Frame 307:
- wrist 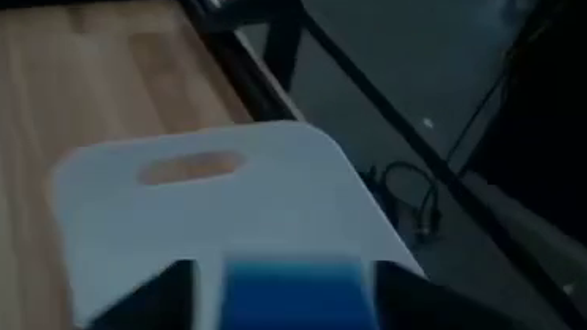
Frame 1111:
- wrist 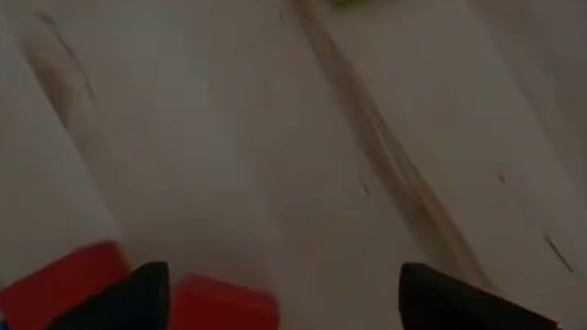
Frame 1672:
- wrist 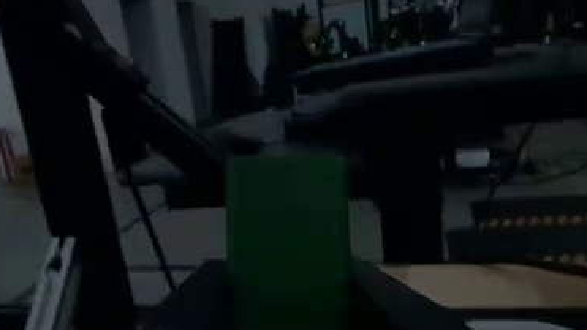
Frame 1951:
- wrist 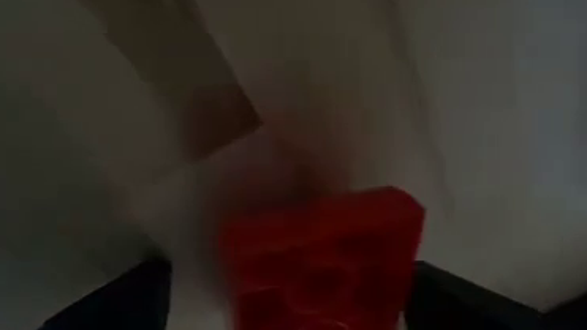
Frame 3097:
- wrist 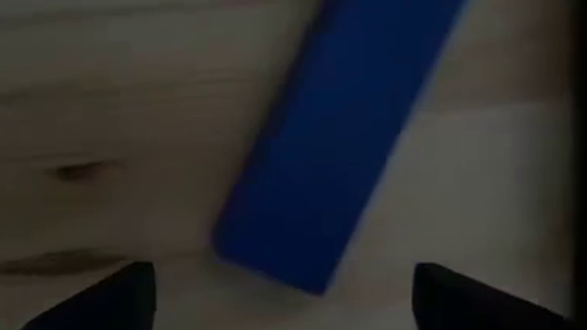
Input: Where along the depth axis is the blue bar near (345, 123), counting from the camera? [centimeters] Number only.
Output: 11
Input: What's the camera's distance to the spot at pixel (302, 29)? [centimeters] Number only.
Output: 11
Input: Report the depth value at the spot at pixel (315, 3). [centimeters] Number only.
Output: 11
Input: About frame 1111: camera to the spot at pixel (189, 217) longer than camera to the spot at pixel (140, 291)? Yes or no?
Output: Yes.
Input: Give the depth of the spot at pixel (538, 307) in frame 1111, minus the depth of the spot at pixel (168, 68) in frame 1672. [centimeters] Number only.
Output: -500
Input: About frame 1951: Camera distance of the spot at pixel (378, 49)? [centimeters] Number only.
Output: 8
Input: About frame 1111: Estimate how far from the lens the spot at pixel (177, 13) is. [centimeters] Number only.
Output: 17
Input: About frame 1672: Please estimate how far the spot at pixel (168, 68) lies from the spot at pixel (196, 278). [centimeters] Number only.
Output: 532
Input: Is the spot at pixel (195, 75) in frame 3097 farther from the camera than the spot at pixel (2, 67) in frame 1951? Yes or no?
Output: Yes.
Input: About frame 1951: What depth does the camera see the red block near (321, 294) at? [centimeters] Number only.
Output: 9
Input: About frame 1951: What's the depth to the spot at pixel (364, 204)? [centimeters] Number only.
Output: 9
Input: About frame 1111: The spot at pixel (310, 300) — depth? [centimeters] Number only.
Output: 17
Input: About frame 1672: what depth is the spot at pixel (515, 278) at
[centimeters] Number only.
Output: 41
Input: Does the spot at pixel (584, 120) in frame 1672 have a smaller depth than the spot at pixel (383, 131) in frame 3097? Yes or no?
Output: No.
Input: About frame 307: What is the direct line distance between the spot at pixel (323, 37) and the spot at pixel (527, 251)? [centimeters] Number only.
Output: 117
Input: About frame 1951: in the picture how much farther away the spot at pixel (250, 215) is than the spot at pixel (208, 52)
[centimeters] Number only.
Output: 2
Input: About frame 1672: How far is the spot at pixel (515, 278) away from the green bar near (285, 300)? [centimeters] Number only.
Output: 37
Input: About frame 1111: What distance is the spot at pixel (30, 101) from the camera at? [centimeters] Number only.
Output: 17
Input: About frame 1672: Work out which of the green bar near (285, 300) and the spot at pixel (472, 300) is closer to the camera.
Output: green bar near (285, 300)
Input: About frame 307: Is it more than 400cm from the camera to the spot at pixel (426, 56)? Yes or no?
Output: No.
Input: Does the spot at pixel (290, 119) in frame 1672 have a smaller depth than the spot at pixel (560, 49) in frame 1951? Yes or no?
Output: No.
